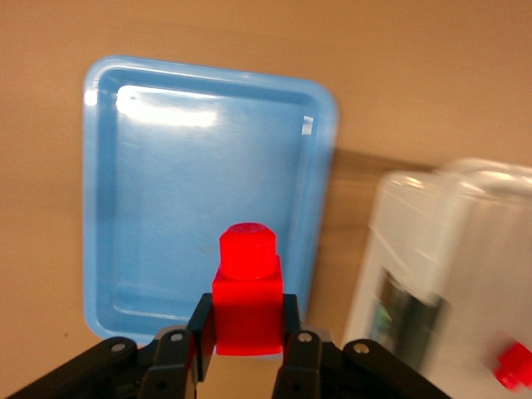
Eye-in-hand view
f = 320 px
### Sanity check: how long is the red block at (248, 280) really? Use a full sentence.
A ruler laid along the red block at (248, 280) would read about 5.9 cm.

